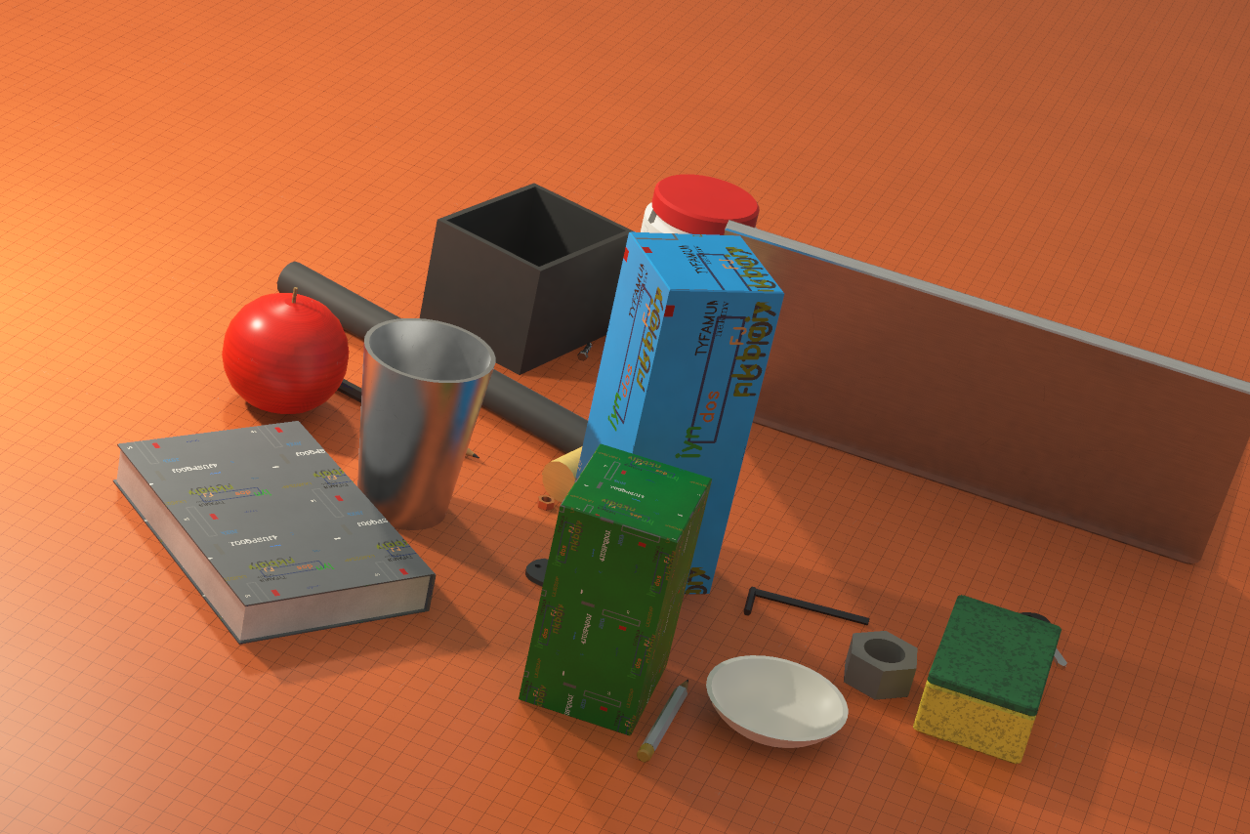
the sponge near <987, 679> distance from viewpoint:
1.54 metres.
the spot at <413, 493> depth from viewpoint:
1.62 metres.
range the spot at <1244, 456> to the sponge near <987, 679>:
0.48 metres.
